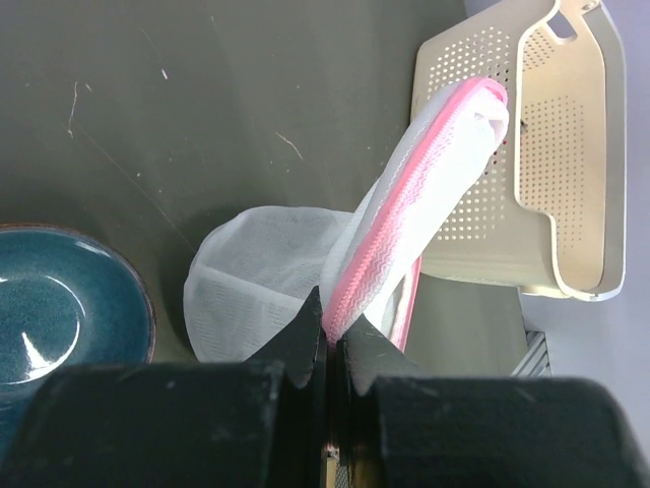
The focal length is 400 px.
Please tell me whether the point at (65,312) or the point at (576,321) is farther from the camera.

My answer is the point at (576,321).

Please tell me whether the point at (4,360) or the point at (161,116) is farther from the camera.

My answer is the point at (161,116).

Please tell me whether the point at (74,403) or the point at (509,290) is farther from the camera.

My answer is the point at (509,290).

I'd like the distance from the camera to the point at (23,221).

27.2 centimeters.

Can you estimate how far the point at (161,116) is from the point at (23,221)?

About 13.1 centimeters apart.

